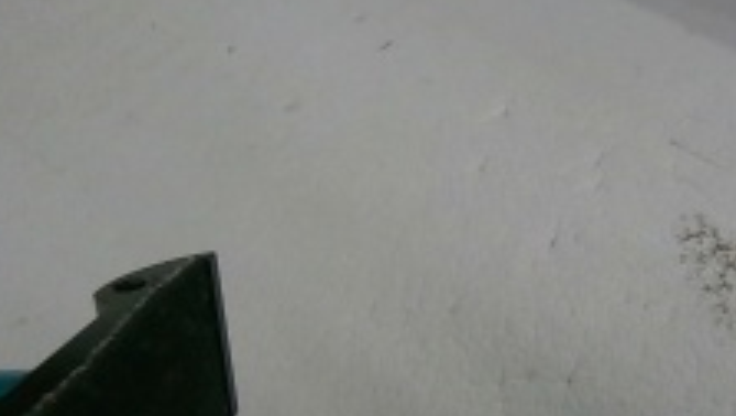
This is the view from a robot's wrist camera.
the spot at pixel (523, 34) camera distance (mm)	202
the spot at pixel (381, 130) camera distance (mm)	187
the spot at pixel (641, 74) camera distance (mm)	186
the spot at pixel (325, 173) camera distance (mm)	181
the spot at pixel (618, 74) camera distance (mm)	187
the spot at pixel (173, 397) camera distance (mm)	81
